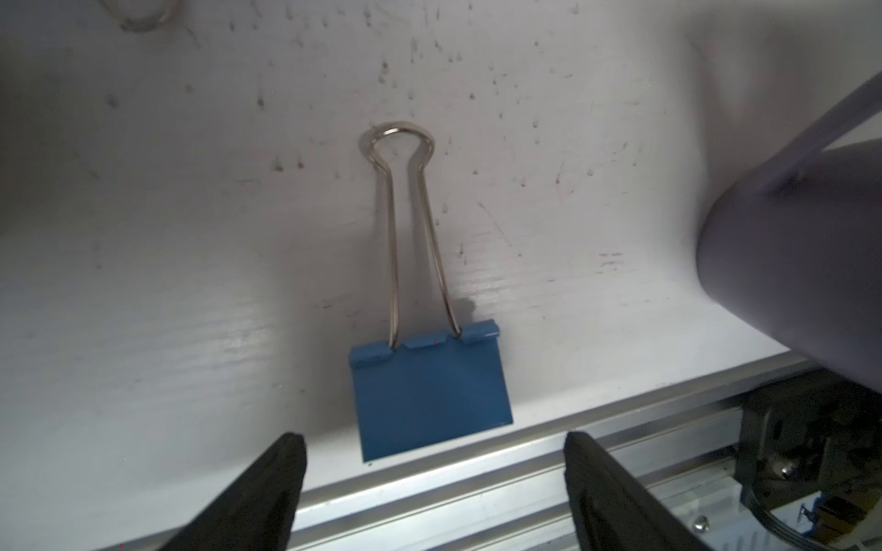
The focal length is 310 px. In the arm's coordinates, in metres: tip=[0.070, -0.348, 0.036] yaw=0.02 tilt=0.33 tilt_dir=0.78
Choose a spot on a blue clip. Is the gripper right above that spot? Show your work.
Blue clip: pixel (430, 396)
Going straight down, the gripper lands at: (430, 426)
Error right in the image ≈ 0.000 m
Error up in the image ≈ 0.009 m
Image right, in the arm's axes = (cos(yaw), sin(yaw)) = (cos(0.02), sin(0.02)) = (1.000, 0.020)
Image up, in the arm's axes = (-sin(yaw), cos(yaw)) = (-0.020, 1.000)
Move = error right × image right + error up × image up = 0.000 × (1.000, 0.020) + 0.009 × (-0.020, 1.000) = (0.000, 0.009) m
Target = tip + move = (0.070, -0.348) + (0.000, 0.009) = (0.070, -0.339) m
Length of the move = √(0.000² + 0.009²) = 0.009 m
Lined up (within 0.02 m)? 0.009 < 0.02, so yes
